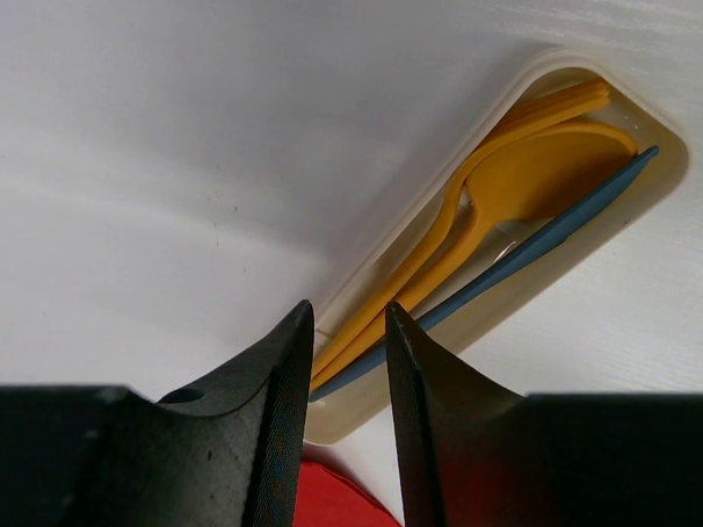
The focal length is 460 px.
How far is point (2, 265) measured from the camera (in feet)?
0.731

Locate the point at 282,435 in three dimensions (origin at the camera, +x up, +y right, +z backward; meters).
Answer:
(-0.032, -0.013, -0.085)

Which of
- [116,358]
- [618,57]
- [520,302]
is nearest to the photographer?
[618,57]

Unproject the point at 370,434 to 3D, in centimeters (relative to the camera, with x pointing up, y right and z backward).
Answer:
(-9.5, 1.1, -25.3)

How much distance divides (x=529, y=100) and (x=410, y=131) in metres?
0.038

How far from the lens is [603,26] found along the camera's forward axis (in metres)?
0.109

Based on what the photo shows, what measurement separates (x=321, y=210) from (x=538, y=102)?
8.0 centimetres

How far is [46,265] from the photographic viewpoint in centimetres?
21.5

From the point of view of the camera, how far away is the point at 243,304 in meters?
0.203

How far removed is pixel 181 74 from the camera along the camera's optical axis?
140mm

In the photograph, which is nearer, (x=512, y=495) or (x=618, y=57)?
(x=512, y=495)

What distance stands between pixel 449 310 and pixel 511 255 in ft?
0.103

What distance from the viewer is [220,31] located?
0.129 m

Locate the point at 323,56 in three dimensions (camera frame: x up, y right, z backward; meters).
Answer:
(0.059, -0.008, -0.128)

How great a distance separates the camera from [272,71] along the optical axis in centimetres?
13.3

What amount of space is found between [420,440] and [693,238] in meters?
0.126

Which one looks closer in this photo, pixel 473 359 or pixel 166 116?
pixel 166 116

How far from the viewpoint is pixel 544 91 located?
0.105 metres

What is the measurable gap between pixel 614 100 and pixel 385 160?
0.213 feet

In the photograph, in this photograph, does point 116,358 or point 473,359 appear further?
point 116,358

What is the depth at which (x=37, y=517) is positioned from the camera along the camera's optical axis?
0.028m

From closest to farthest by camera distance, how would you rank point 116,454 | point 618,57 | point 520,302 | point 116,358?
point 116,454, point 618,57, point 520,302, point 116,358

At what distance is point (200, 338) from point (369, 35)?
0.165m
